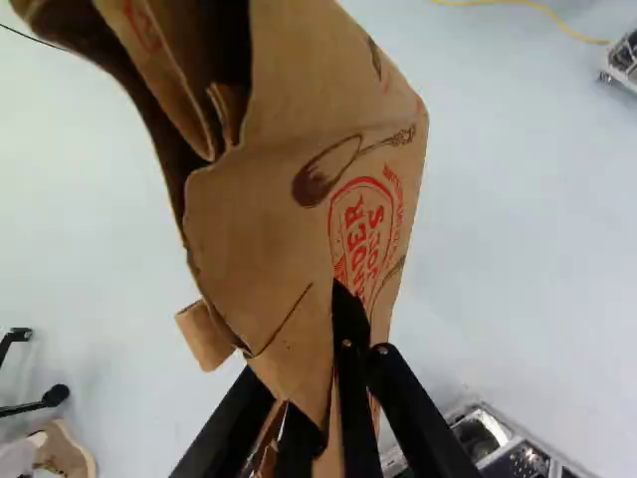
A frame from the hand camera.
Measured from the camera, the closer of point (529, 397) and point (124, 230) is point (529, 397).
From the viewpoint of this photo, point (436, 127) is 102.4 centimetres away.
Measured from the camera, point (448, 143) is 99.7 centimetres away.
